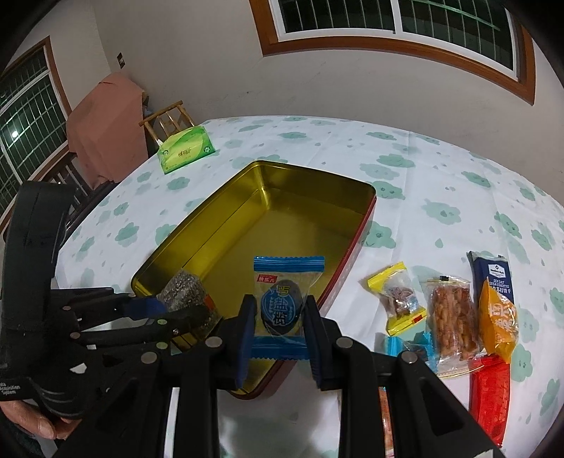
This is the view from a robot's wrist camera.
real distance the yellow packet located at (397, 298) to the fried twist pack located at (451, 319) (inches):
2.4
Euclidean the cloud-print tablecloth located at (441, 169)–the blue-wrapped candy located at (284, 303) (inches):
15.1
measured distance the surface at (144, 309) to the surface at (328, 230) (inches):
8.2
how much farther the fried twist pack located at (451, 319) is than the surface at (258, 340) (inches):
0.9
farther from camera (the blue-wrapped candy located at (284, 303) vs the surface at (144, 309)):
surface at (144, 309)
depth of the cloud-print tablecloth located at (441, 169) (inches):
11.6
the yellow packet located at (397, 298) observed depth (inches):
6.3
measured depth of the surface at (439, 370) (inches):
4.8
